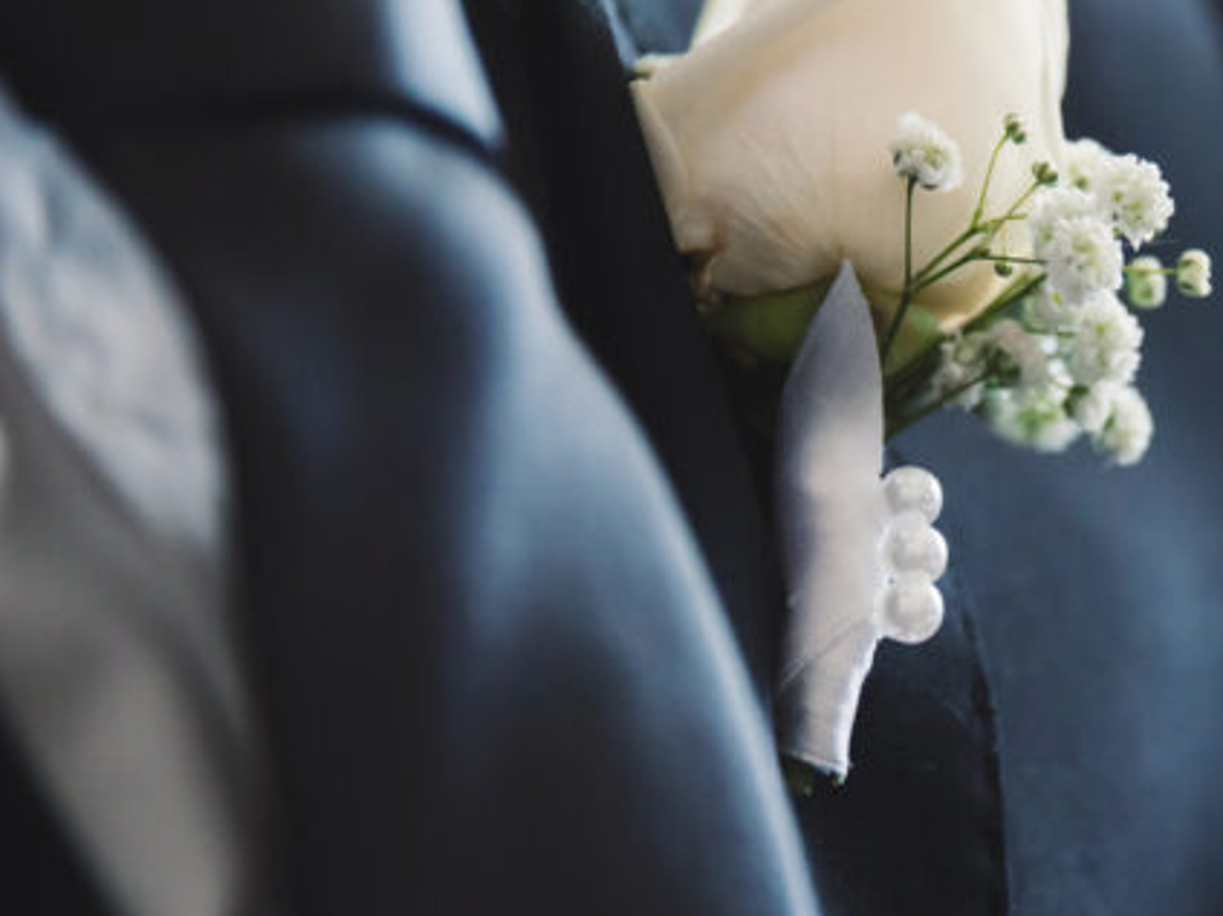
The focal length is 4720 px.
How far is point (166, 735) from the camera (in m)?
0.47
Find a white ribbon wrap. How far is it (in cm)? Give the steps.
Position in the image: (845, 530)
Edges: (839, 772), (851, 264)
Apparent span = √((851 − 839)² + (772 − 264)²) = 508 px
Real span ≈ 5.7 cm
Distance from the camera = focal length × real span / apparent span = 4720 × 5.7 / 508 = 53.0 cm
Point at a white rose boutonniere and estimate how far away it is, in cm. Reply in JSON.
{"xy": [900, 241], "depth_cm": 52.9}
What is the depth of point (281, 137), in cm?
47.2
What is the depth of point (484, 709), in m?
0.46
